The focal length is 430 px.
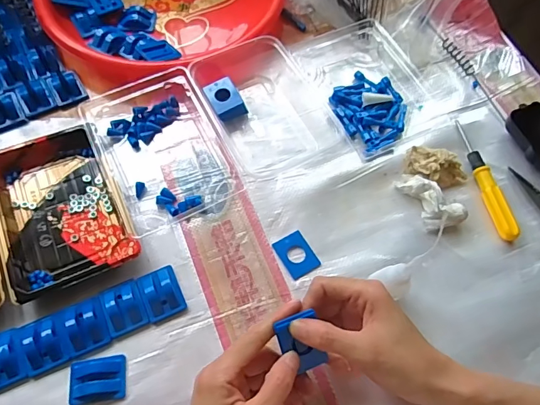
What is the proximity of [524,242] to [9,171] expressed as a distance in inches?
20.69

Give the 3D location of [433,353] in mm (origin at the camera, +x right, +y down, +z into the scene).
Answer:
(123, 113, 323)

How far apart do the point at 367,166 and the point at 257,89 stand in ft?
0.527

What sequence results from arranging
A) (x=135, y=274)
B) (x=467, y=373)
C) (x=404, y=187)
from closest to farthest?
(x=467, y=373)
(x=135, y=274)
(x=404, y=187)

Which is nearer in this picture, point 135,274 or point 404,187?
point 135,274

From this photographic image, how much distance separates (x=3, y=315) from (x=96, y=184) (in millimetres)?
144

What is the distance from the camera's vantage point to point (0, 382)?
1.160ft

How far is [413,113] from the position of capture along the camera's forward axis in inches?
19.68

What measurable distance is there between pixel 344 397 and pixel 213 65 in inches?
14.46

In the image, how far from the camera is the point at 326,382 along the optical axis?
0.366 m

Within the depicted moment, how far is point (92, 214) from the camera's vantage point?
1.400 feet

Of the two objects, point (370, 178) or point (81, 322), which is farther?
point (370, 178)

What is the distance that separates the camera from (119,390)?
355 millimetres

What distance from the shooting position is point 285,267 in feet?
1.347

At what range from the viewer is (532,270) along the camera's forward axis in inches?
16.56

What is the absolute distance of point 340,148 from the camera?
478 mm

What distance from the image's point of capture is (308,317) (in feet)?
1.081

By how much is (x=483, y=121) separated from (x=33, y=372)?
524 millimetres

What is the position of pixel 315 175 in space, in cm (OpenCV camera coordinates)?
(4.8, -2.8, 45.9)

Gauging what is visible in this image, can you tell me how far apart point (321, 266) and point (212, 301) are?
0.354ft

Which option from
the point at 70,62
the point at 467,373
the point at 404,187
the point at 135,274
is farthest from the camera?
the point at 70,62

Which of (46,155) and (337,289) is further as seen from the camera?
(46,155)

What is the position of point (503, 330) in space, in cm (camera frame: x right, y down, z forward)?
(21.4, 11.7, 39.2)
